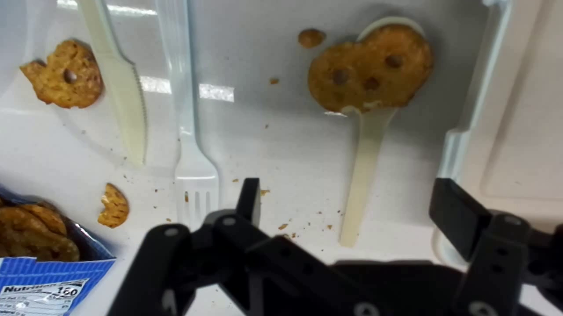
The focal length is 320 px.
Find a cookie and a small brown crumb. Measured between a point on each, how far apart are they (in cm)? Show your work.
Cookie: at (368, 73), depth ≈ 16.2 cm
Small brown crumb: at (311, 36), depth ≈ 16.4 cm
Gap in the image plane ≈ 3.4 cm
Depth gap = 16.4 − 16.2 = 0.2 cm
Straight-line distance = √(gap in the image plane² + depth gap²) = √(3.4² + 0.2²) = 3.4 cm
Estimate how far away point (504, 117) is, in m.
0.179
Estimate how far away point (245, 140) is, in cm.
19.0
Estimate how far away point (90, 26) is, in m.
0.162
